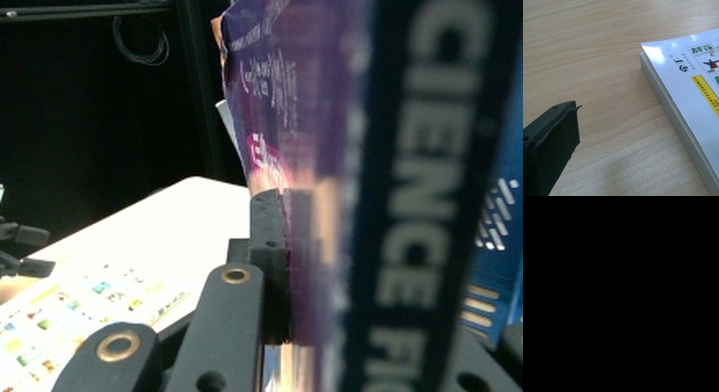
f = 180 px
1. Which one is farther, camera-wise: point column 537, row 119 or point column 613, row 148? Answer in a sentence.
Point column 613, row 148 is further away.
2. Need depth of point column 594, row 86 from the camera. In centimeters, please. No need to be exact. Tell me briefly.
18 cm or so.
3. Point column 525, row 164 is how far from the camera, in centimeters? No need to be exact. Tell me briefly.
Somewhere near 6 cm.
4. Which is closer to the camera if you compare point column 651, row 11 and point column 696, row 113? Answer in a sentence.
Point column 696, row 113 is nearer.
5. What's the length of the vector from point column 613, row 148 to point column 538, row 48, in centimeters? No need to be exact. Answer in a sentence.
It's about 16 cm.
